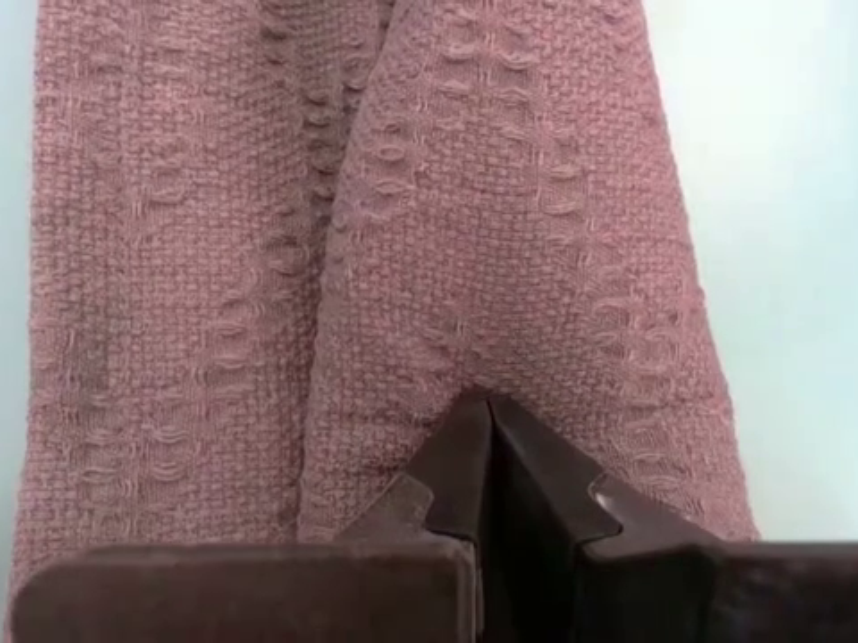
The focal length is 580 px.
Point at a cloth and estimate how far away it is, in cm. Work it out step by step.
Position in the image: (360, 220)
Edge pixels: (33, 293), (691, 248)
Span in pixels = sqrt((691 - 33)^2 + (293 - 248)^2) = 660 px
Actual span ≈ 12.5 cm
Distance from the camera = focal length * actual span / span in pixels = 580 * 12.5 / 660 = 11.0 cm
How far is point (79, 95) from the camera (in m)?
0.11
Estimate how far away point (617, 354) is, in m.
0.11
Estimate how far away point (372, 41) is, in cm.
11.9
